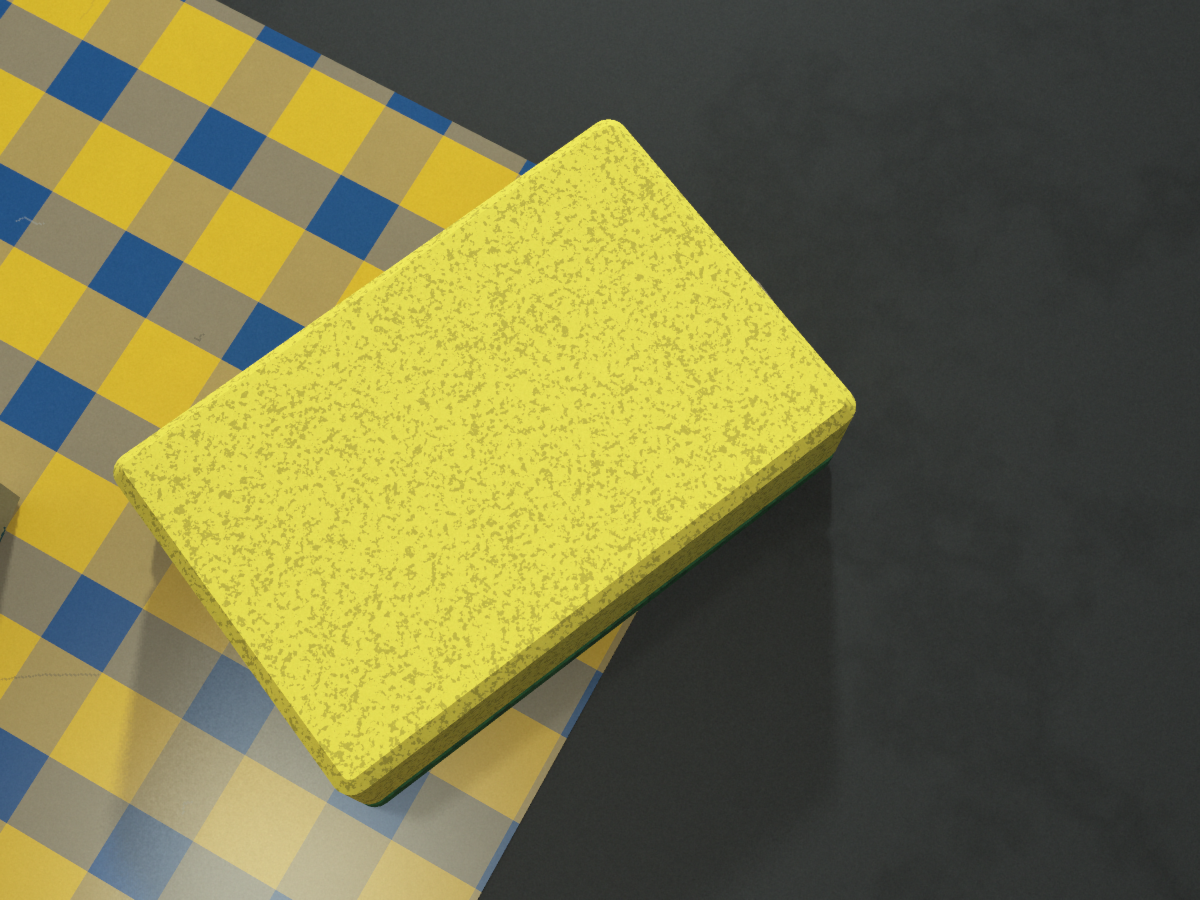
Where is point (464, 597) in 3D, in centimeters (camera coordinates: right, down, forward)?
(-2.0, 2.2, 24.6)

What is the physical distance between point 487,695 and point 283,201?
4.04 inches

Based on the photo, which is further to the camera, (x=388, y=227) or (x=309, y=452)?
(x=388, y=227)

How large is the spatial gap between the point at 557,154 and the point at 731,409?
50 millimetres

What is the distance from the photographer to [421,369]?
256mm

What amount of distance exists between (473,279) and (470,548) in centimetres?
4.3

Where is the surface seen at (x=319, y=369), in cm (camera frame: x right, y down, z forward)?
(-4.3, -1.2, 25.6)

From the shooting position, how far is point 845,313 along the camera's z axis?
0.291 m

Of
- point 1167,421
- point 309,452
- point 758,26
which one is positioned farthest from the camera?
point 758,26

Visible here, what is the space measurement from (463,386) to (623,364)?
0.025 metres

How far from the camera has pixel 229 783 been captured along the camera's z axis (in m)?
0.268

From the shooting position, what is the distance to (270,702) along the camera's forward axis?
272mm

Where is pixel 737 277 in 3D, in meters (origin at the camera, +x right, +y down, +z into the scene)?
(0.021, -0.027, 0.260)

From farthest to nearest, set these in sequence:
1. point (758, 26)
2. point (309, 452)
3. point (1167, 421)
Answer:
point (758, 26), point (1167, 421), point (309, 452)

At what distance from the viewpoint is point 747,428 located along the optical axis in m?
0.253

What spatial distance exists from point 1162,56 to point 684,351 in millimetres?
116

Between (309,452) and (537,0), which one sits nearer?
(309,452)

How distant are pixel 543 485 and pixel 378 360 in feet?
0.106

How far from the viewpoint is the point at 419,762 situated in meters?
0.254

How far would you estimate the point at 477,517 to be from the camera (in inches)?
9.83

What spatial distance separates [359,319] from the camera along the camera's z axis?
0.847 feet

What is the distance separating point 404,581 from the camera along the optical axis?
9.72 inches
